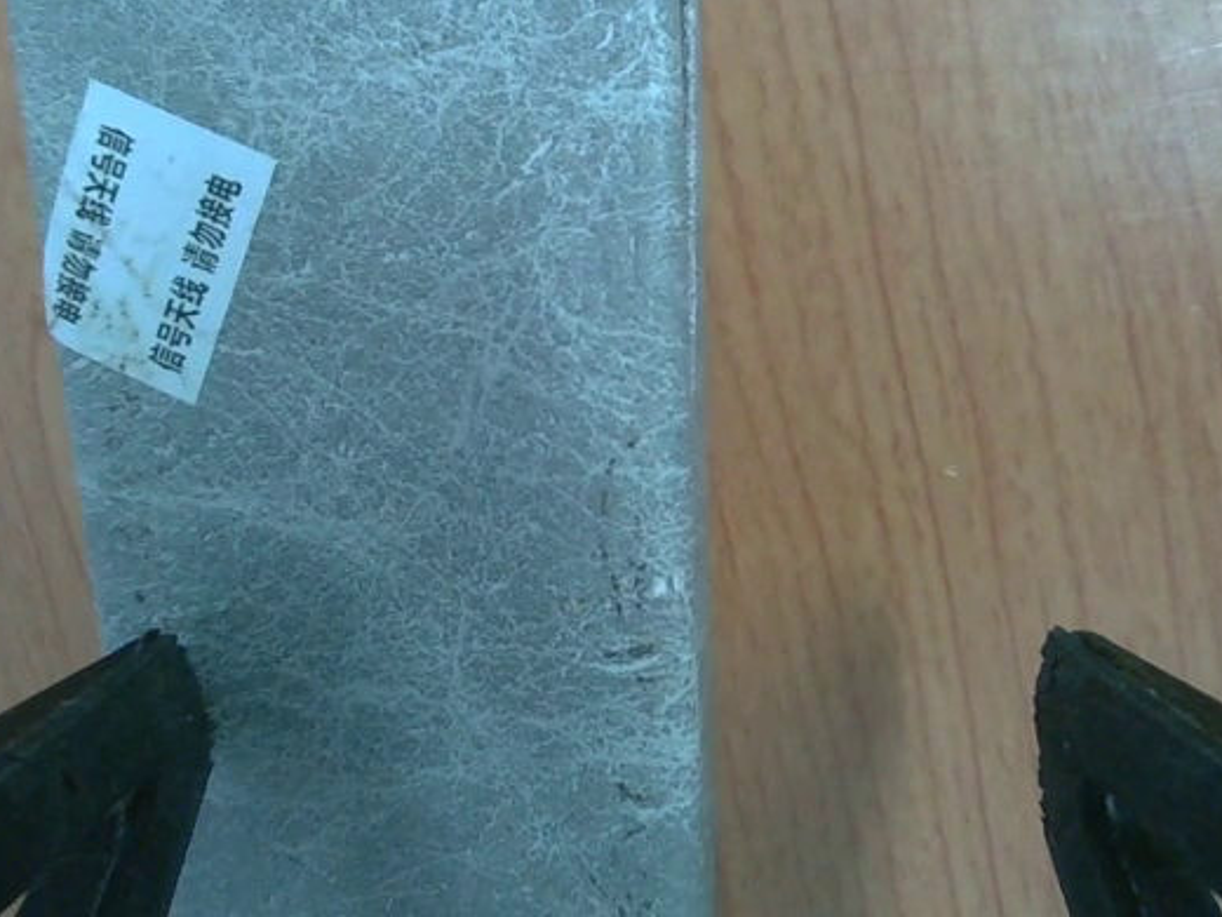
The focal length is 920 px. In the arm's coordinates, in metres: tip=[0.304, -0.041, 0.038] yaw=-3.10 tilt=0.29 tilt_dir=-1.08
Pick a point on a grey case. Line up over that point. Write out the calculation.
Grey case: at (412, 530)
Going straight down, the gripper lands at: (613, 692)
Offset right in the picture ~ -0.018 m
Offset up in the picture ~ 0.020 m
Picture right, in the arm's axes = (cos(yaw), sin(yaw)) = (cos(-3.10), sin(-3.10)) = (-0.999, -0.042)
Picture up, in the arm's axes = (-sin(yaw), cos(yaw)) = (0.042, -0.999)
Move = offset right * picture right + offset up * picture up = -0.018 * (-0.999, -0.042) + 0.020 * (0.042, -0.999) = (0.019, -0.019) m
Goal = tip + move = (0.304, -0.041) + (0.019, -0.019) = (0.323, -0.060) m
Length of the move = sqrt(0.019**2 + (-0.019)**2) = 0.027 m
Lined up to begin with (within 0.02 m)? 0.027 >= 0.02, so no
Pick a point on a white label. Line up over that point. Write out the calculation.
White label: at (163, 198)
Going straight down, the gripper lands at: (613, 692)
Offset right in the picture ~ -0.041 m
Offset up in the picture ~ 0.051 m
Picture right, in the arm's axes = (cos(yaw), sin(yaw)) = (cos(-3.10), sin(-3.10)) = (-0.999, -0.042)
Picture up, in the arm's axes = (-sin(yaw), cos(yaw)) = (0.042, -0.999)
Move = offset right * picture right + offset up * picture up = -0.041 * (-0.999, -0.042) + 0.051 * (0.042, -0.999) = (0.043, -0.049) m
Goal = tip + move = (0.304, -0.041) + (0.043, -0.049) = (0.347, -0.090) m
Length of the move = sqrt(0.043**2 + (-0.049)**2) = 0.065 m
Lined up to begin with (within 0.02 m)? 0.065 >= 0.02, so no
